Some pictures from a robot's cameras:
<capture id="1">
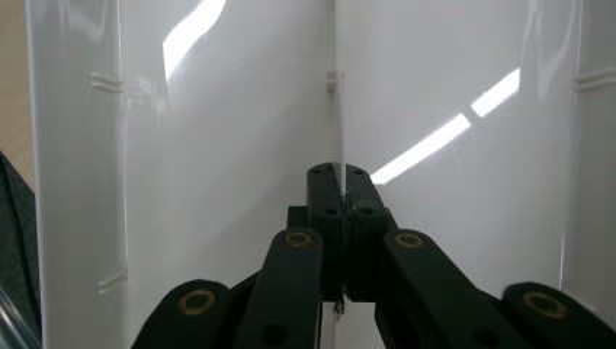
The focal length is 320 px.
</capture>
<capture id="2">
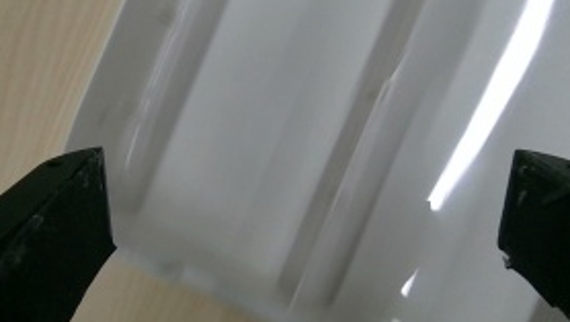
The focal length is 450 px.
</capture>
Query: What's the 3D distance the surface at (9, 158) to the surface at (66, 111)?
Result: 4.4 cm
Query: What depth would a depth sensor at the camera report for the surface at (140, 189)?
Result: 23.7 cm
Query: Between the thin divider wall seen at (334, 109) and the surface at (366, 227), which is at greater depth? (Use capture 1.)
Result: the thin divider wall seen at (334, 109)
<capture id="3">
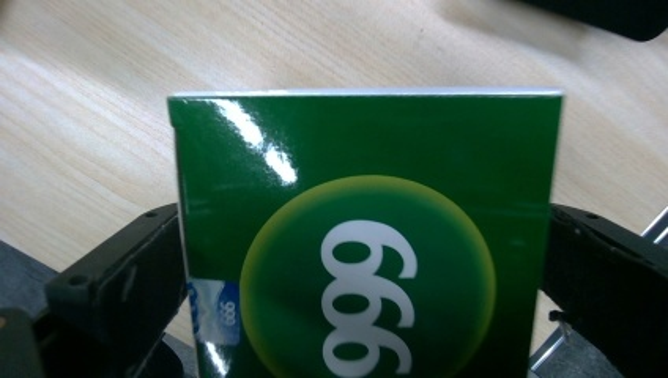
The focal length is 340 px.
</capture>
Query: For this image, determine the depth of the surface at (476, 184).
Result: 6.7 cm
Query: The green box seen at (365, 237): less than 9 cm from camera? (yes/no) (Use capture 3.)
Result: yes
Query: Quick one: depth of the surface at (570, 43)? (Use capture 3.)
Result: 13.4 cm
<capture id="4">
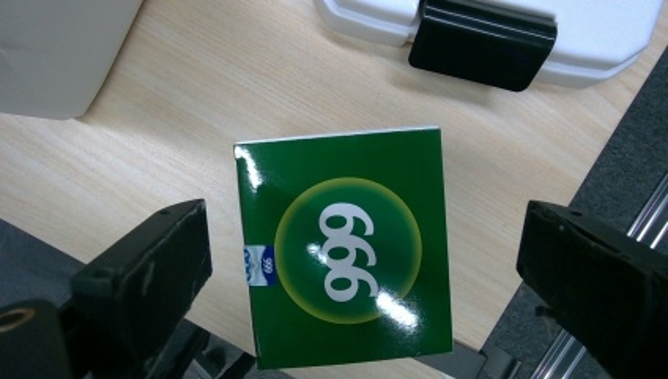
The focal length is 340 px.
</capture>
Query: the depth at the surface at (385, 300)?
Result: 12.7 cm
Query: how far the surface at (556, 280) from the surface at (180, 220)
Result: 8.8 cm
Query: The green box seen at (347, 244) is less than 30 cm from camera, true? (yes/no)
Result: yes
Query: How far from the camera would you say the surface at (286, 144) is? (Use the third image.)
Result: 6.5 cm
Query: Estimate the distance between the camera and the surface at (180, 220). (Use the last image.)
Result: 7.8 cm
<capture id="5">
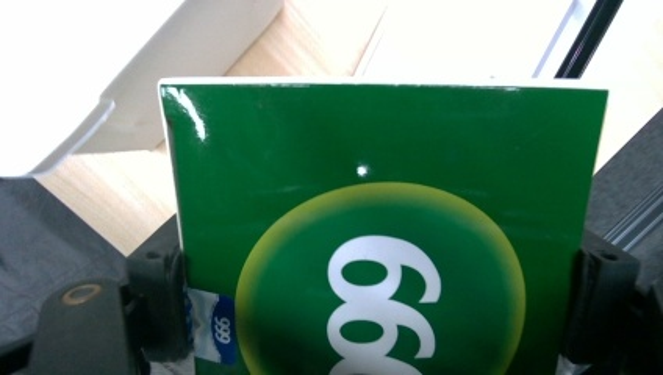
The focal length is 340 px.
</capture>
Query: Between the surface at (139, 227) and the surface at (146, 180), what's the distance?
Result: 3.7 cm
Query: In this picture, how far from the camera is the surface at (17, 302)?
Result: 28.9 cm
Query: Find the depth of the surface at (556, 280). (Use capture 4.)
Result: 7.9 cm
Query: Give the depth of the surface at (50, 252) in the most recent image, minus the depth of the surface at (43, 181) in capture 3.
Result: 15.2 cm
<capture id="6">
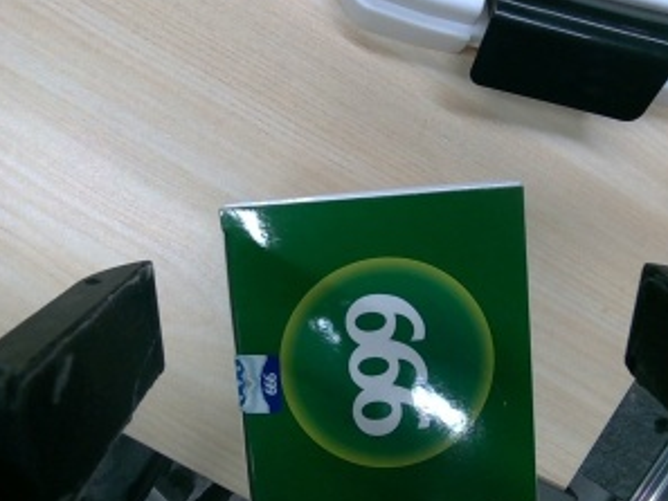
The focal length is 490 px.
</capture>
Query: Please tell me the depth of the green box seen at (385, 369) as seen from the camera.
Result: 12.3 cm
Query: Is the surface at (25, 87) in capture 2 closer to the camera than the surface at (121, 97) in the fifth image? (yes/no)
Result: no
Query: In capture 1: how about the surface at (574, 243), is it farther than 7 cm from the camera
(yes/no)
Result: yes
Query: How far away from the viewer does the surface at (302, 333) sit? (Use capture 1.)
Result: 5.0 cm
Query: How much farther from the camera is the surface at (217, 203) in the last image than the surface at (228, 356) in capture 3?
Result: 12.0 cm
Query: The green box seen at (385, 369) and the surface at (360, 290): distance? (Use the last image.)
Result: 2.1 cm
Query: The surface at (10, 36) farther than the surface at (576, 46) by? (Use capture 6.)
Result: 2.9 cm
